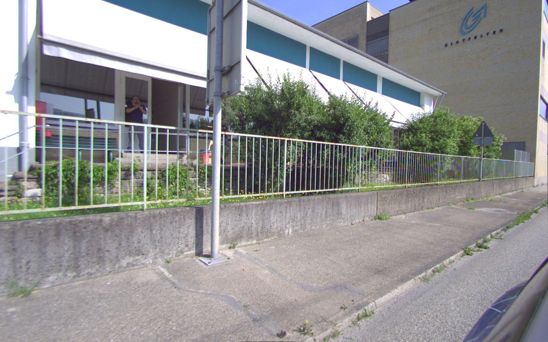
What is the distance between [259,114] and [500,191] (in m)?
15.1

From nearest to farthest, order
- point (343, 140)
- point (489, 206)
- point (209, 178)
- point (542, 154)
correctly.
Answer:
point (209, 178) → point (343, 140) → point (489, 206) → point (542, 154)

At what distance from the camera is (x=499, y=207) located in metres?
10.5

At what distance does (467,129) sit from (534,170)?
1241 centimetres

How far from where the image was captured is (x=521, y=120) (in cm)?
2354

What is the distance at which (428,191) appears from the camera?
9.12m

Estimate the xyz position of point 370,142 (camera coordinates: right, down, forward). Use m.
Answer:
(2.84, -0.68, 8.00)

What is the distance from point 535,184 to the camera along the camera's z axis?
2161 cm

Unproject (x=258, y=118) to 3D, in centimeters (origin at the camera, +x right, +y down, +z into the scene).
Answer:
(-29, -117, 705)

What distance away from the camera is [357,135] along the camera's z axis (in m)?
8.01

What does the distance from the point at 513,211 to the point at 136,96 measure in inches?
509

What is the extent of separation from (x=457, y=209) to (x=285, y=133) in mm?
6402

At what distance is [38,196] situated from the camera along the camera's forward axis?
18.3ft

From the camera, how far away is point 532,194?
606 inches

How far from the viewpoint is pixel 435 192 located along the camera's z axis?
9.54m

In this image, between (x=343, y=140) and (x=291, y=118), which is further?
(x=343, y=140)

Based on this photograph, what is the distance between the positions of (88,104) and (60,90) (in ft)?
5.08

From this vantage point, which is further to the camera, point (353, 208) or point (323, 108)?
point (323, 108)

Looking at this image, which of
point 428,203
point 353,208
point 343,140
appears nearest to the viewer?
point 353,208

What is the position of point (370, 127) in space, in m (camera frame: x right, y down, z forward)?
(3.06, -1.19, 8.68)

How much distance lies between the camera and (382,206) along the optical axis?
732cm

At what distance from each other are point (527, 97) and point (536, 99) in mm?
630
